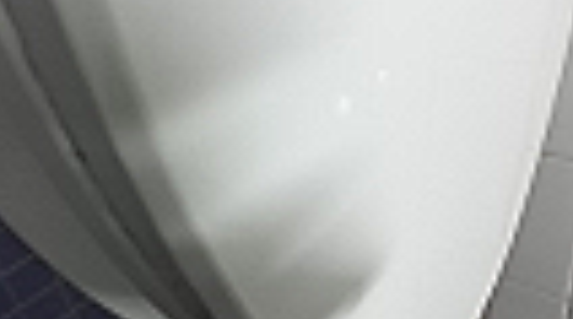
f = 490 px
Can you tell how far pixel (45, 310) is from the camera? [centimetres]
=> 59.3 cm
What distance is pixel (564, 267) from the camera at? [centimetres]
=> 49.4 cm
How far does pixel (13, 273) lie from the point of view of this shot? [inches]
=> 21.7 in
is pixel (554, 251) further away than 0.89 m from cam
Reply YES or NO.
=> NO
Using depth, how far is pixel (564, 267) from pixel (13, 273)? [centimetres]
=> 59.9 cm
